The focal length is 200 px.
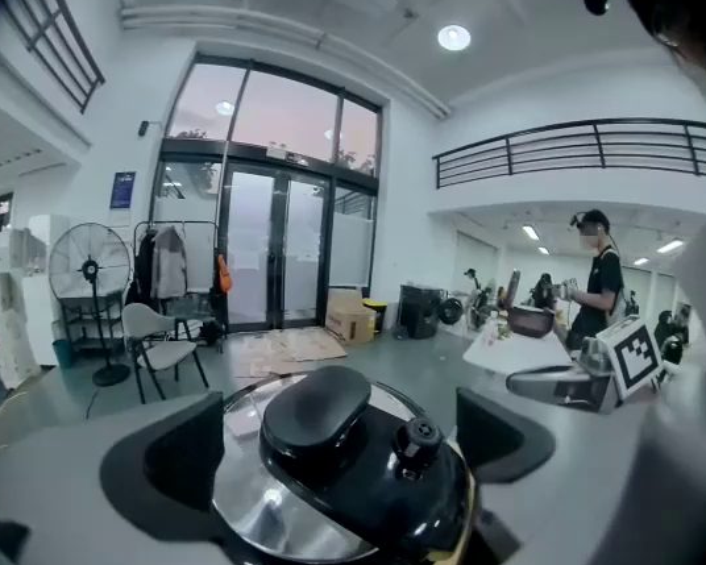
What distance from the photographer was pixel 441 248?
14.774ft

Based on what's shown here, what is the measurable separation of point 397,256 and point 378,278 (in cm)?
57.0

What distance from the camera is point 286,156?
265.4cm

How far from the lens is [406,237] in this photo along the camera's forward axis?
3825mm

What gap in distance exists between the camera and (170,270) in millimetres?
1731

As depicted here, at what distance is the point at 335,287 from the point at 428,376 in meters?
2.109

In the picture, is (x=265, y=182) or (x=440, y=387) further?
(x=265, y=182)

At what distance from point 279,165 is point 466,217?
15.243ft

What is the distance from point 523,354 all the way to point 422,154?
14.287 feet

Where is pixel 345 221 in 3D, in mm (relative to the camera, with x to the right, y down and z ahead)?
(-124, -1078, 3468)

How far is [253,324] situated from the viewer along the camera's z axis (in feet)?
9.094

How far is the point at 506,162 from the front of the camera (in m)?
2.709

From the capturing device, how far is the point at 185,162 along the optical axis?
6.466 ft

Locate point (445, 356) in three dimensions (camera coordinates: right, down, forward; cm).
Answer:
(133.2, 103.3, 258.2)

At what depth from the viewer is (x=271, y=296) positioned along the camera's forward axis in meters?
2.887

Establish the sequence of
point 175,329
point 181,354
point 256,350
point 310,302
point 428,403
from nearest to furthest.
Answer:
point 181,354
point 175,329
point 428,403
point 256,350
point 310,302

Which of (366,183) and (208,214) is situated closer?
(208,214)
